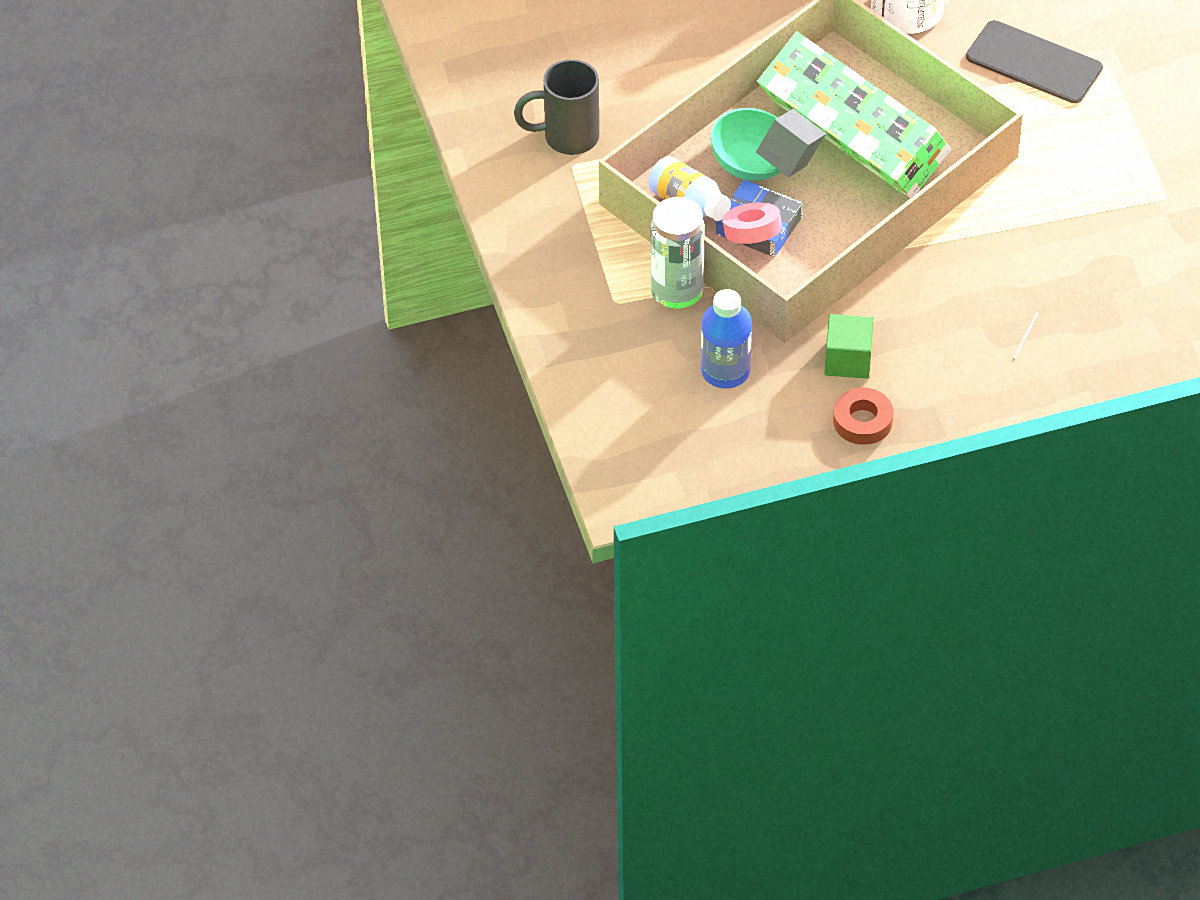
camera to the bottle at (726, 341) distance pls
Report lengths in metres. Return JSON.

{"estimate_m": 4.30}

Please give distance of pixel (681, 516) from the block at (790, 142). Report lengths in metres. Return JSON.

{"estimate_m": 0.62}

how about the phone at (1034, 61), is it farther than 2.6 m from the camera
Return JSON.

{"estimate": true}

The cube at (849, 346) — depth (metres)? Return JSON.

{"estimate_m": 4.34}

